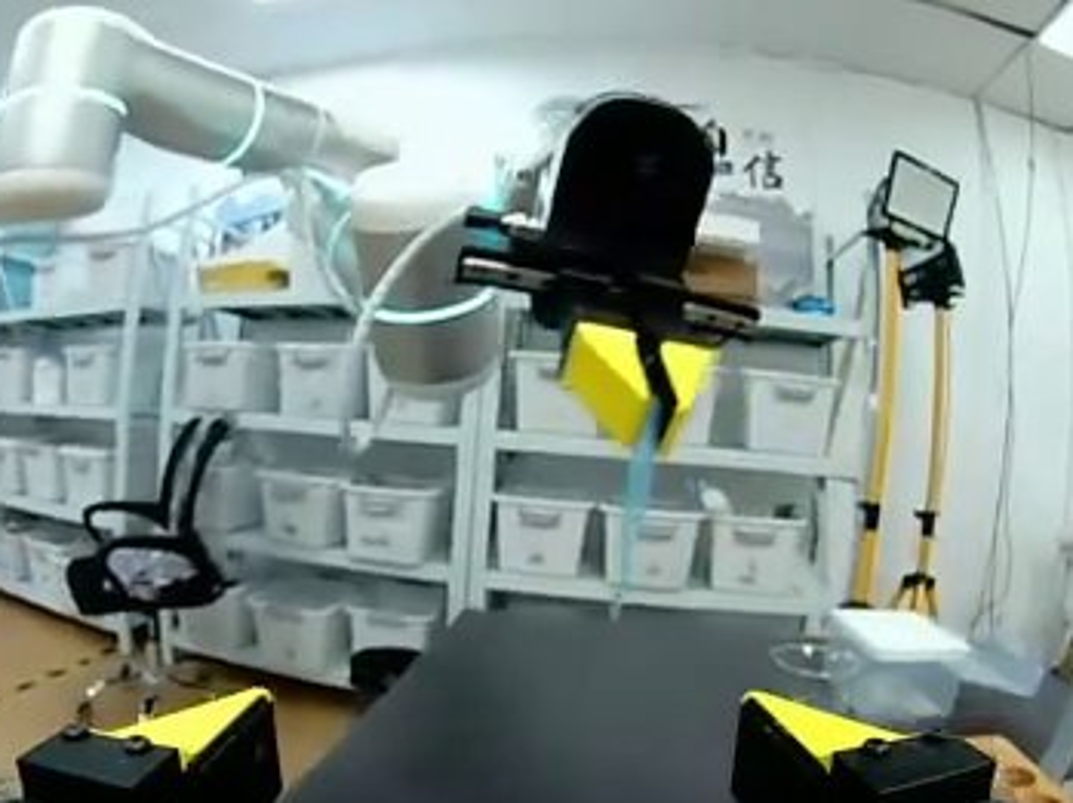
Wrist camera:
Tell me if the white box seen at x=391, y=521 is wider than 0.1 m.
=> Yep.
Range to the white box seen at x=391, y=521? Round it.
=> 1.9 m.
